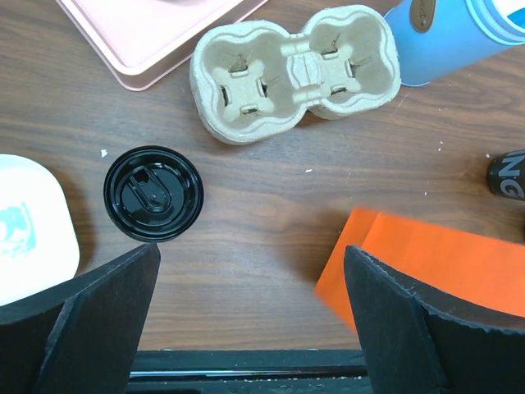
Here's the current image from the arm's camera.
Input: Is the gripper going to be short of the black lid at pixel (153, 190) even after moving 8cm in the direction it points? (yes/no)
Output: yes
Input: depth from camera for the cup at pixel (505, 176)
Answer in a sentence.
Output: Seen from the camera, the cup at pixel (505, 176) lies at a depth of 42.2cm.
Input: Is the black lid at pixel (153, 190) positioned to the left or right of the gripper in this frame? Answer in a sentence.
Output: To bring the tool in line with the black lid at pixel (153, 190), nudge it left.
Input: Find the left/right offset of the cup at pixel (505, 176) relative to the tips of the gripper. Answer in a sentence.
Output: Lining my fingers up with the cup at pixel (505, 176) takes a sideways move of 32.7cm right.
